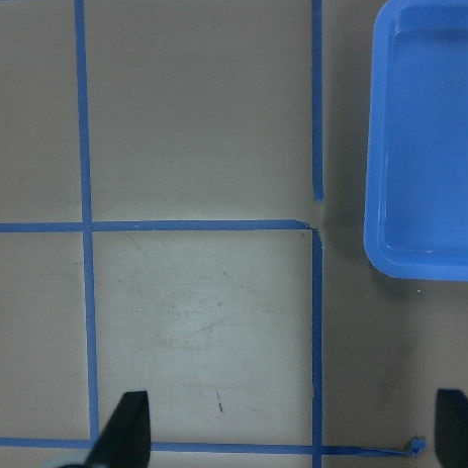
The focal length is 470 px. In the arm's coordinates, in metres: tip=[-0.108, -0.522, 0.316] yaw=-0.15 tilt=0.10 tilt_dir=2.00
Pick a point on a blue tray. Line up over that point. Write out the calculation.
Blue tray: pixel (463, 210)
Spot straight below the gripper: (290, 272)
Error right in the picture ≈ 0.174 m
Error up in the picture ≈ 0.060 m
Picture right, in the arm's axes = (cos(yaw), sin(yaw)) = (cos(-0.15), sin(-0.15)) = (0.989, -0.149)
Picture up, in the arm's axes = (-sin(yaw), cos(yaw)) = (0.149, 0.989)
Move = error right × picture right + error up × picture up = 0.174 × (0.989, -0.149) + 0.060 × (0.149, 0.989) = (0.181, 0.033) m
Target = tip + move = (-0.108, -0.522) + (0.181, 0.033) = (0.073, -0.489) m
Length of the move = √(0.181² + 0.033²) = 0.184 m
Lined up before the move (within 0.02 m)? 0.184 ≥ 0.02, so no
